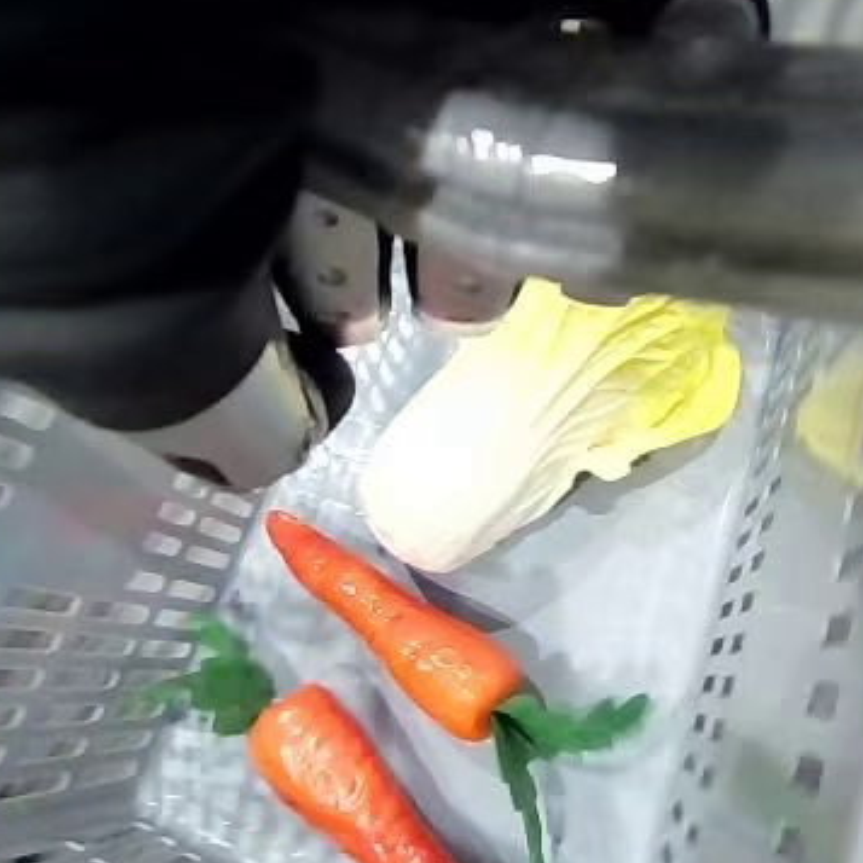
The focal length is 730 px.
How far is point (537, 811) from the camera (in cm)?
27.7
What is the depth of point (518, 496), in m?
0.30
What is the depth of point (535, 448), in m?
0.29
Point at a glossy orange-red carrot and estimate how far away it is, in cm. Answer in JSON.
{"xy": [310, 748], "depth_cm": 29.1}
